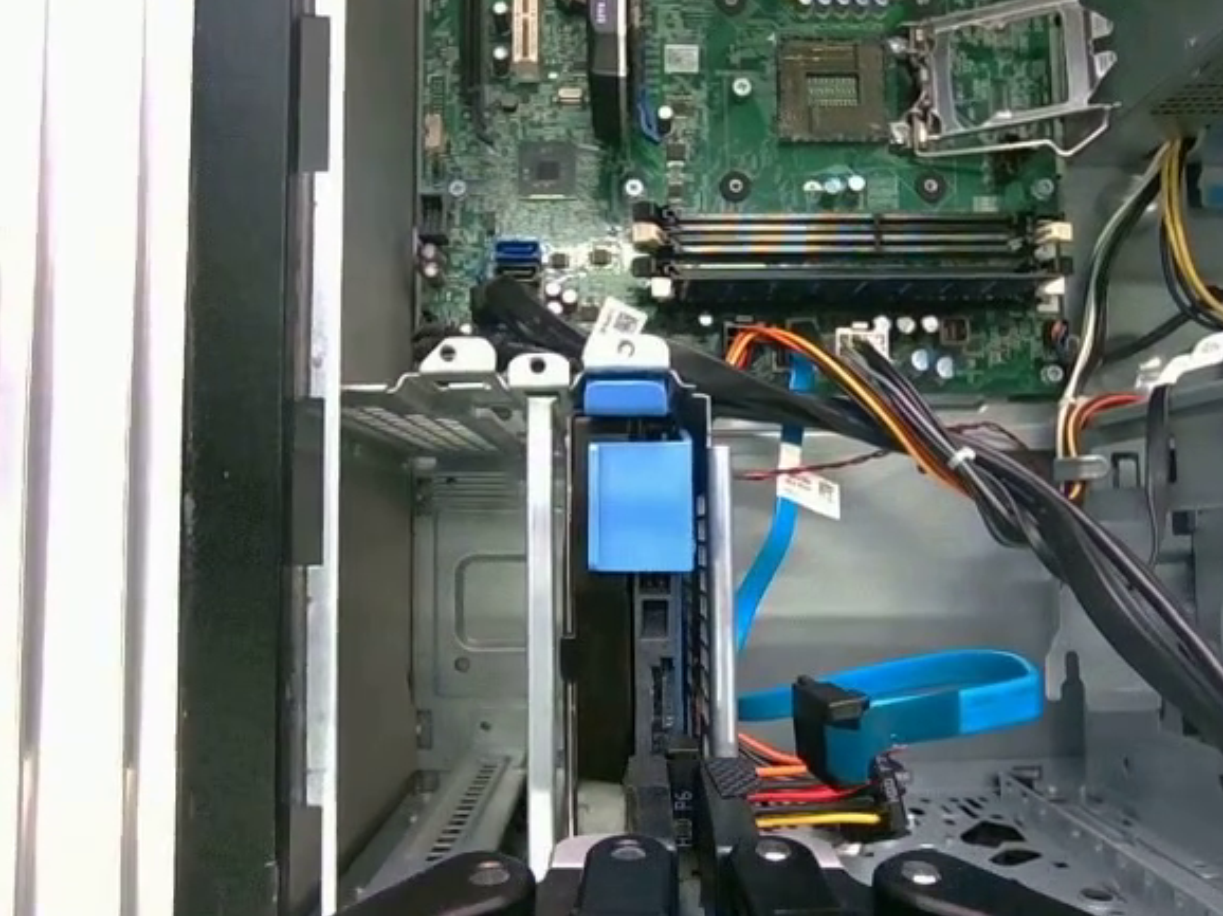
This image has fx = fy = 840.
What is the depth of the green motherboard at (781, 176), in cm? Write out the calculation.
Physical size ≈ 24.3 cm
Endpoints: (422, 176), (1056, 176)
Size in the image = 1056 - 422 = 634 px
Distance = focal length × physical size / size in the image = 840 × 24.3 / 634 = 32.2 cm
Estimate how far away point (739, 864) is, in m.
0.112
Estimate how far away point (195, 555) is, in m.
0.151
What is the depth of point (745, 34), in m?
0.323
